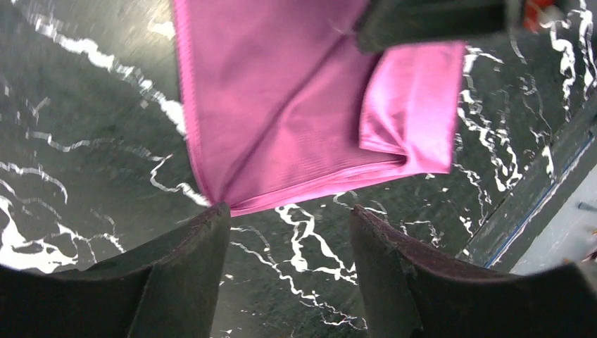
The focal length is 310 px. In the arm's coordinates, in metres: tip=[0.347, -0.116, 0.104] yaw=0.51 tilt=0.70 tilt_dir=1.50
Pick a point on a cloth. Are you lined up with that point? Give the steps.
Cloth: at (319, 120)
Spot straight below the gripper: (241, 164)
Error right in the picture ≈ 0.064 m
Error up in the picture ≈ 0.028 m
Picture right, in the arm's axes = (cos(yaw), sin(yaw)) = (cos(0.51), sin(0.51)) = (0.873, 0.488)
Picture up, in the arm's axes = (-sin(yaw), cos(yaw)) = (-0.488, 0.873)
Move = error right · picture right + error up · picture up = 0.064 · (0.873, 0.488) + 0.028 · (-0.488, 0.873) = (0.042, 0.056) m
Target = tip + move = (0.347, -0.116) + (0.042, 0.056) = (0.389, -0.060) m
Distance to move = √(0.042² + 0.056²) = 0.070 m
Lined up (within 0.02 m)? 0.070 ≥ 0.02, so no
